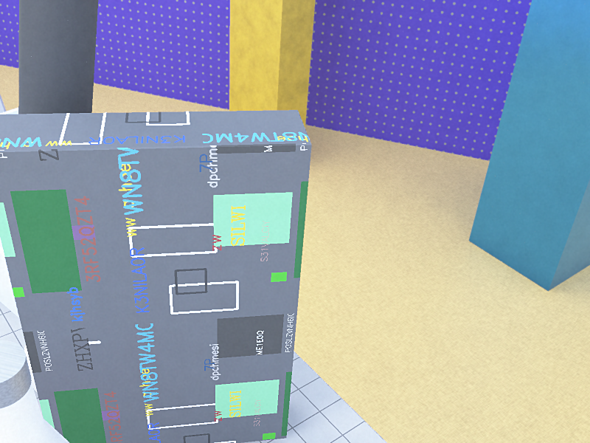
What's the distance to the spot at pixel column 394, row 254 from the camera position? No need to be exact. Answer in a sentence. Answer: I'd estimate 2304mm.
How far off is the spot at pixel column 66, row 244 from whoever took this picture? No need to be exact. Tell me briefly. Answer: 417mm or so.
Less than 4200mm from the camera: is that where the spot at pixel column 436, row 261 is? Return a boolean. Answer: true
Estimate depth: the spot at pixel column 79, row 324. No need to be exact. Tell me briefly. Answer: Depth: 456mm.
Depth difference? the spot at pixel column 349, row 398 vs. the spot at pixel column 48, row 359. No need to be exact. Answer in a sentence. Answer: The spot at pixel column 349, row 398 is farther by 1285mm.
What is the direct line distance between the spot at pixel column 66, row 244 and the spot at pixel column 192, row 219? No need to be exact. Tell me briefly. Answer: 82mm
